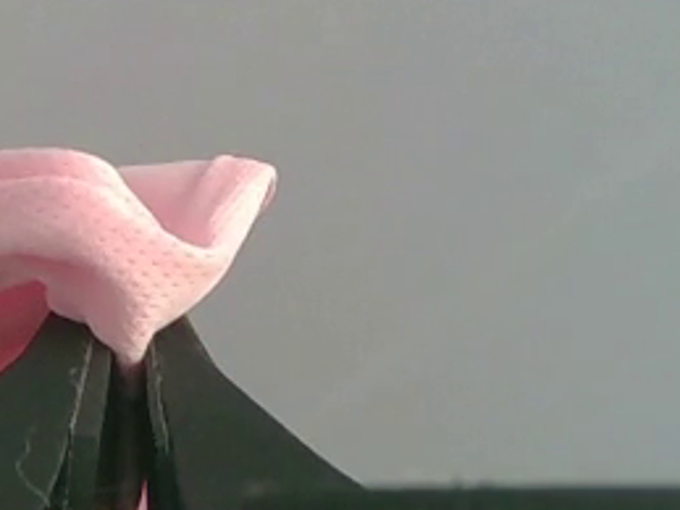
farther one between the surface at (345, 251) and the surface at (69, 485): the surface at (345, 251)
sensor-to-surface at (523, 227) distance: 41.7 cm
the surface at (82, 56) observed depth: 37.4 cm
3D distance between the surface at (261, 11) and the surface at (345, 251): 10.1 cm
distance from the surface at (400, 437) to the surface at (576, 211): 11.7 cm
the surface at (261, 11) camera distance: 37.5 cm
